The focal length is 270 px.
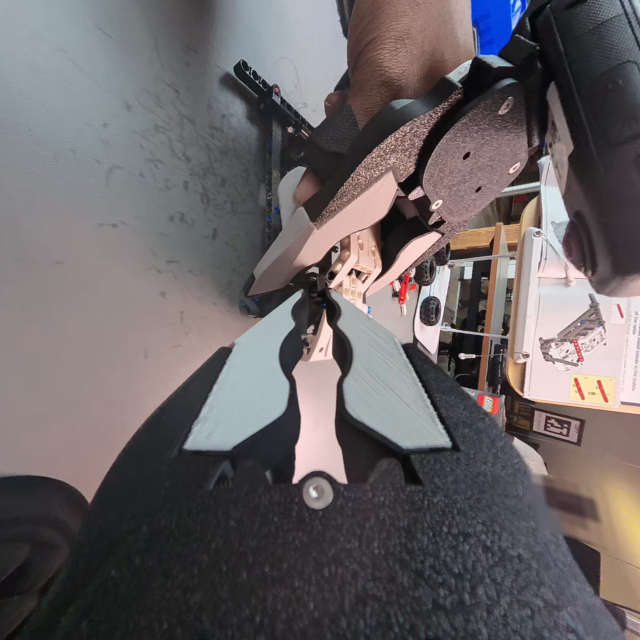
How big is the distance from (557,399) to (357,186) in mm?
510

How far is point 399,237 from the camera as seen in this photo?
6.70 inches

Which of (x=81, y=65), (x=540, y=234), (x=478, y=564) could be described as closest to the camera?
(x=478, y=564)

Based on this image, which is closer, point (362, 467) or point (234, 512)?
point (234, 512)

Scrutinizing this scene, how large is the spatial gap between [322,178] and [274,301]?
0.076 meters

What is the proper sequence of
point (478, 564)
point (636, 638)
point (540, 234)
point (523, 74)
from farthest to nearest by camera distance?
point (636, 638), point (540, 234), point (523, 74), point (478, 564)

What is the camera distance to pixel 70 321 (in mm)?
126

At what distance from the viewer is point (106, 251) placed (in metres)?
0.135

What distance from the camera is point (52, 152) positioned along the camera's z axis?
0.387 ft

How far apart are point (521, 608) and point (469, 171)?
15.0cm

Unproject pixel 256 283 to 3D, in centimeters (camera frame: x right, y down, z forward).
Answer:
(-3.7, -2.1, 15.8)

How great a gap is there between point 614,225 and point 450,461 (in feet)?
0.293

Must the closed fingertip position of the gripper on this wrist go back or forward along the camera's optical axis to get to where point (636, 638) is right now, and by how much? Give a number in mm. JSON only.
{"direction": "forward", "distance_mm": 292}

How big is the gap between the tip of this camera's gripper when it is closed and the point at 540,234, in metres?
0.441

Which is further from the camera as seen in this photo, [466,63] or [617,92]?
[466,63]

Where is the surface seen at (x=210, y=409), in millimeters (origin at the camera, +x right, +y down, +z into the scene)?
(-29, 24, 72)

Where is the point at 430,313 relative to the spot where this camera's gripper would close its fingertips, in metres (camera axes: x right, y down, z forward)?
(0.199, 0.002, 0.330)

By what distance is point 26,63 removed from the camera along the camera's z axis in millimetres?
110

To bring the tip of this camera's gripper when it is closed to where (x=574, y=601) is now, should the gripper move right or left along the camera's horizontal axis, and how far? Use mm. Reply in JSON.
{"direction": "right", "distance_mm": 40}

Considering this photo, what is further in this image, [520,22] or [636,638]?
[636,638]

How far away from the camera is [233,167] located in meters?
0.186

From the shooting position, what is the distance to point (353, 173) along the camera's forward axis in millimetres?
109

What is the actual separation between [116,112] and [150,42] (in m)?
0.046

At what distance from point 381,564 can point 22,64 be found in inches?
8.05

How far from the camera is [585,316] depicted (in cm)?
41.2

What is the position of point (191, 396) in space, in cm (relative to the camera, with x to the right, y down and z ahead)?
(-3.6, 2.2, 7.6)

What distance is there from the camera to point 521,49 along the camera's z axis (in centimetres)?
9.7
